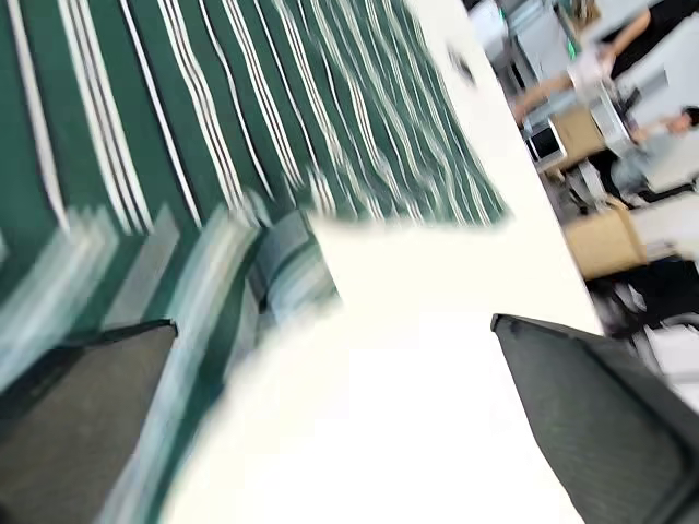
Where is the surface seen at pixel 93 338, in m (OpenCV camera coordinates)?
(-0.055, 0.011, 0.073)

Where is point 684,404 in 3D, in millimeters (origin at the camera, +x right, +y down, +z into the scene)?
(54, 19, 52)

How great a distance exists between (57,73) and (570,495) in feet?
0.62

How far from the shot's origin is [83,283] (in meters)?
0.10

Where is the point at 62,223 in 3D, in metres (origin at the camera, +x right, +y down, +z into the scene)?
(-0.083, -0.019, 0.097)

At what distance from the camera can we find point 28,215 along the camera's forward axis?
9.3cm

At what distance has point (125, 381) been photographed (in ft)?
0.25

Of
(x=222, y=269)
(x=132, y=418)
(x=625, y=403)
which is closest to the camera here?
(x=625, y=403)

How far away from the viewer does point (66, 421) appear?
0.06m

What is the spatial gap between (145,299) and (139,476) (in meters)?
0.05

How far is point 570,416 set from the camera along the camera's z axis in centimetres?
6.8

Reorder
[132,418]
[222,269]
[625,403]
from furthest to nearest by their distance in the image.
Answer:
1. [222,269]
2. [132,418]
3. [625,403]

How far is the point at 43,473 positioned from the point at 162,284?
6.2 cm

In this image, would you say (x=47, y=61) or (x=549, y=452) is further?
(x=47, y=61)

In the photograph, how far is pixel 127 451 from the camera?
0.253ft

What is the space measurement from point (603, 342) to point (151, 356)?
0.10 metres

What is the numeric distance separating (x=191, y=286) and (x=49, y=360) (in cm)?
5.3

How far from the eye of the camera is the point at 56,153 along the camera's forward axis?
102 millimetres

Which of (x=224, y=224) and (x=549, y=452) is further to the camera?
(x=224, y=224)

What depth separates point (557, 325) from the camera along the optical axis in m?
0.08

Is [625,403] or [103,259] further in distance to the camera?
[103,259]

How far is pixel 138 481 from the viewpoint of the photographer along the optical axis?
0.302 feet

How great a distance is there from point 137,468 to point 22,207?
0.263ft
